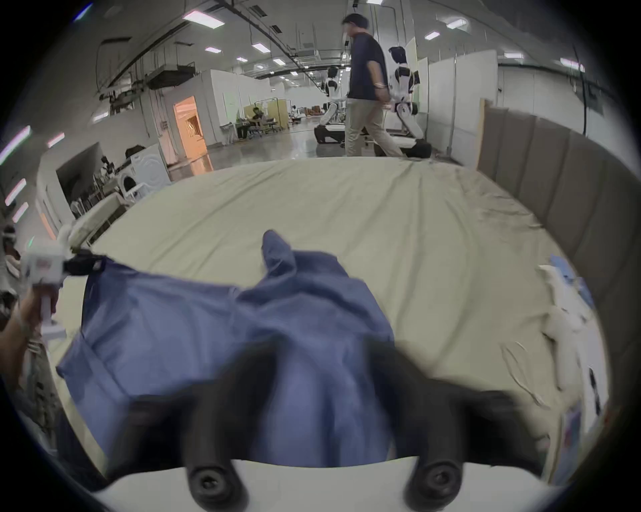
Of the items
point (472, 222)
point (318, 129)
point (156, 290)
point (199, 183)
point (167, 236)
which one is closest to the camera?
point (156, 290)

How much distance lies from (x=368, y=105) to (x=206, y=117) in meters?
6.844

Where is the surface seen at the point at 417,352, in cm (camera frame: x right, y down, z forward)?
(10.7, 10.6, 17.5)

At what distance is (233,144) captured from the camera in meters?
5.408

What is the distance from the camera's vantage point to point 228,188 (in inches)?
23.45

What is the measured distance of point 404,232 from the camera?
32.8 cm

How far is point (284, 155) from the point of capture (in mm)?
2974

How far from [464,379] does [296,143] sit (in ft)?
14.973

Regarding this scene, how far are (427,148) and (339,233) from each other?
228.3 centimetres

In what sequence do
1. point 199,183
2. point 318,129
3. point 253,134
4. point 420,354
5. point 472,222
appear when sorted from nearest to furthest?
point 420,354 → point 472,222 → point 199,183 → point 318,129 → point 253,134

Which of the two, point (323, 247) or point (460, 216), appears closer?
point (323, 247)

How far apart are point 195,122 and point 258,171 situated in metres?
8.024

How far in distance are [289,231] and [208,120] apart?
7.956 meters

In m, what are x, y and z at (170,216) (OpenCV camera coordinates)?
(-0.506, -0.135, 0.503)

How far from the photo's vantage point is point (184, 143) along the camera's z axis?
5369 mm

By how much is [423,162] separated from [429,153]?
1.654 meters

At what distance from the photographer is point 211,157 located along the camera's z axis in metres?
4.294

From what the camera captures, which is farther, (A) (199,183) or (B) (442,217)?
(A) (199,183)

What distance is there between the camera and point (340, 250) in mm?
307

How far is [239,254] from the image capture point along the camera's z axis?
320mm

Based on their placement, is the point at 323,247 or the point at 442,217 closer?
the point at 323,247

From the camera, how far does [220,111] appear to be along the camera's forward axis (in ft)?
16.156

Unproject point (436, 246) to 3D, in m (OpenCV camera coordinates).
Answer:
(0.204, -0.017, 0.293)
